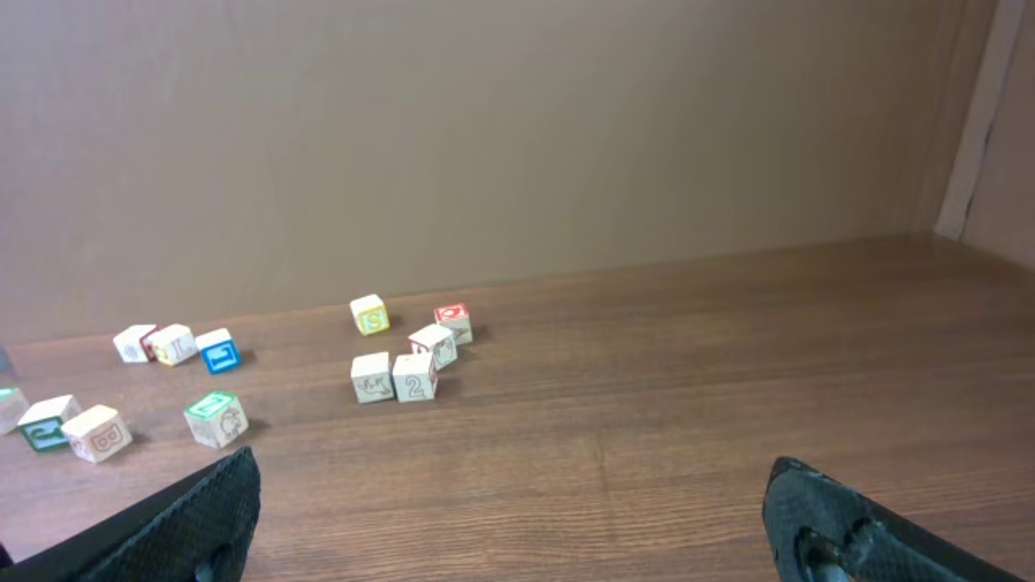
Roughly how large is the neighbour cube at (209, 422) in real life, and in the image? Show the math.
True size ≈ 4.1 cm
Edge pixels: (192, 432), (241, 407)
Apparent size = √((241 − 192)² + (432 − 407)²) = 55 px
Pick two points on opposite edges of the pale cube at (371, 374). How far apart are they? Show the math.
True size ≈ 3.8 cm
Edge pixels: (368, 354), (376, 399)
Apparent size = √((376 − 368)² + (399 − 354)²) = 46 px
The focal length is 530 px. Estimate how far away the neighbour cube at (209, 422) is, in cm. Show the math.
Depth = focal length × true size / apparent size = 530 × 4.1 / 55 = 39.5 cm
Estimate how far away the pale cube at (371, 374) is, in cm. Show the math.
Depth = focal length × true size / apparent size = 530 × 3.8 / 46 = 43.8 cm
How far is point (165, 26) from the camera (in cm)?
51.1
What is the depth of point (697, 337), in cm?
48.6
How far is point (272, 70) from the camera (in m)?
0.53
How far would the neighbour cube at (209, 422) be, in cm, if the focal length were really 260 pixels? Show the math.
Depth = focal length × true size / apparent size = 260 × 4.1 / 55 = 19.4 cm
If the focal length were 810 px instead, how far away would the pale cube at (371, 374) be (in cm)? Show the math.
Depth = focal length × true size / apparent size = 810 × 3.8 / 46 = 66.9 cm
